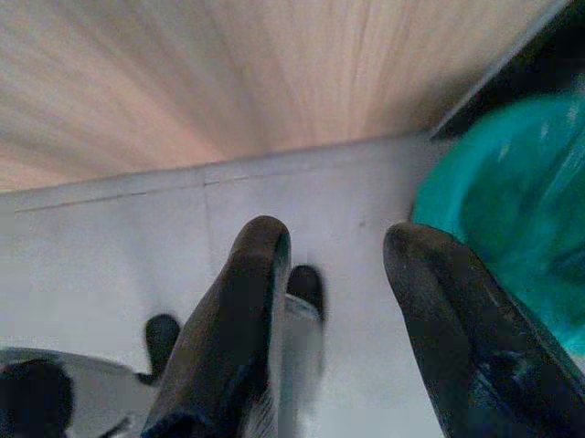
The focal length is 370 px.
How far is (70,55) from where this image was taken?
0.971 ft

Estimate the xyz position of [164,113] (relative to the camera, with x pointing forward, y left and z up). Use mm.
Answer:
(426, 149, 114)

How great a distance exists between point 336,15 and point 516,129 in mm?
244

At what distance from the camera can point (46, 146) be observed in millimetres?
491

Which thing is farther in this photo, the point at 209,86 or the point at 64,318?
the point at 64,318

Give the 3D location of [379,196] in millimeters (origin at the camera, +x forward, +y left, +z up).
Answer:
(638, -148, 27)

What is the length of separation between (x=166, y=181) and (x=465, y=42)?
1.733ft

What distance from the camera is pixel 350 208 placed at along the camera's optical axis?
2.104 ft

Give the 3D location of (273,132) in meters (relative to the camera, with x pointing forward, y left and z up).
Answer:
(0.516, 0.028, 0.111)

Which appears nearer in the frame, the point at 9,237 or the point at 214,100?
the point at 214,100

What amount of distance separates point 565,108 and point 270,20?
325 millimetres

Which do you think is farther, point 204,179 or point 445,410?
point 204,179

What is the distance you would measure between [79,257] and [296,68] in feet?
1.84

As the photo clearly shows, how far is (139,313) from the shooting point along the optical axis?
654 mm

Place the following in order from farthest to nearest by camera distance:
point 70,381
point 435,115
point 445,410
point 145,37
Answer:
point 435,115 → point 70,381 → point 145,37 → point 445,410

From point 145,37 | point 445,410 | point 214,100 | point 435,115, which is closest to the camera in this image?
point 445,410

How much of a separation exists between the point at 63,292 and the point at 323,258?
477 millimetres

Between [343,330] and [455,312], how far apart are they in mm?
596

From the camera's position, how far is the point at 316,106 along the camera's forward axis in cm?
43.1

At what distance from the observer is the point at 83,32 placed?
268mm

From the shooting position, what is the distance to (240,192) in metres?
0.66

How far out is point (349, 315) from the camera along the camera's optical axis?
0.63 meters

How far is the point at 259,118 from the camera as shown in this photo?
457mm
